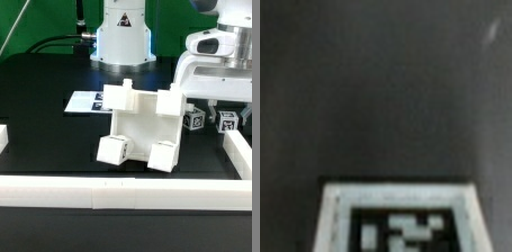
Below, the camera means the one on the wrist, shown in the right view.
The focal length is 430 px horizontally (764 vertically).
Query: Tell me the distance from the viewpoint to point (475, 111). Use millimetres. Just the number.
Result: 90
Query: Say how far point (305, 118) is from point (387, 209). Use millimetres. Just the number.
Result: 22
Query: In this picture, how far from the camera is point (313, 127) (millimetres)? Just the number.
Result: 90
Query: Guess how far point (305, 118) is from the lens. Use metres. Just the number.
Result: 0.089
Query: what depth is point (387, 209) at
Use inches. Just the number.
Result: 3.1
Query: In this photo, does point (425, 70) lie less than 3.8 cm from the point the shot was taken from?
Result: No
